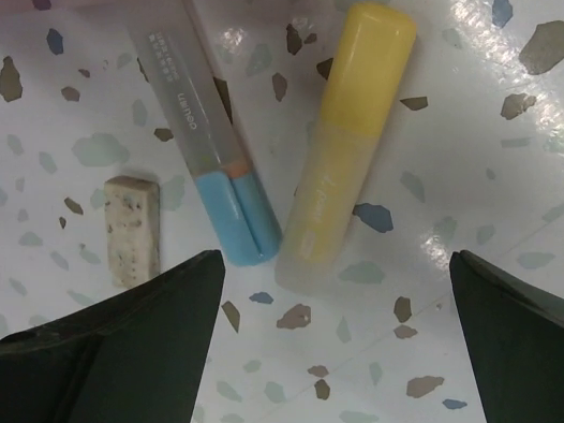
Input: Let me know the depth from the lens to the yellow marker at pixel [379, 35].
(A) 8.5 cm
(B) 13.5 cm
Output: B
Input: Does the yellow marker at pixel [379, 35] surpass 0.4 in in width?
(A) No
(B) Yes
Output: B
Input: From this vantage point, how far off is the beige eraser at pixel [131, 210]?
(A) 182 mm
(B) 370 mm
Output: A
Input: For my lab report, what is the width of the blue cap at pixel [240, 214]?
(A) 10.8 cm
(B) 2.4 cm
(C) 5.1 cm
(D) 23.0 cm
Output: B
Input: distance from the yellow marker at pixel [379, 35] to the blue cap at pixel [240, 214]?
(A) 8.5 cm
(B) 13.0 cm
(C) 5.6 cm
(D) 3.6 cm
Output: A
